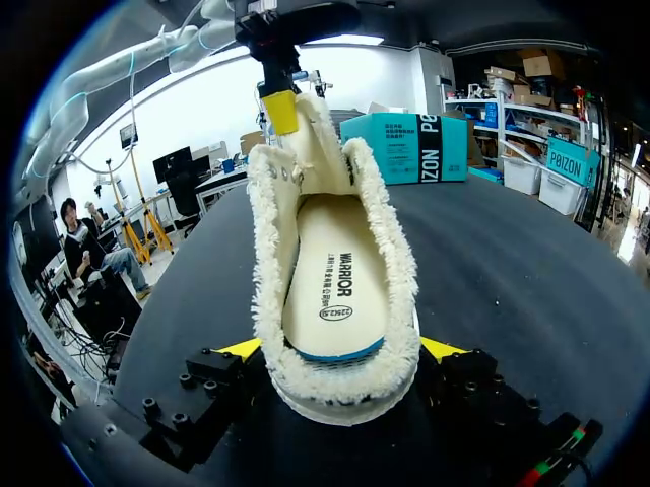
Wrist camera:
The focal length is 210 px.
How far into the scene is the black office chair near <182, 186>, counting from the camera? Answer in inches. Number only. 73.3
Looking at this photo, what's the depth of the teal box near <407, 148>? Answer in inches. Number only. 14.0
